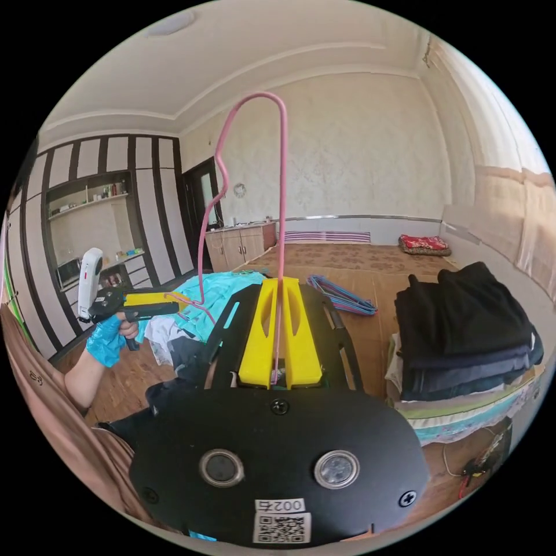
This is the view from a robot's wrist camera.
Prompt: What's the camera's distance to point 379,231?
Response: Its depth is about 2.09 m.

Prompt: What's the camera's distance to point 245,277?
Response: Its depth is about 1.06 m.

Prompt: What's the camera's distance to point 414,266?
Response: Its depth is about 1.27 m.

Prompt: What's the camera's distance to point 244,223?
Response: Its depth is about 2.98 m.

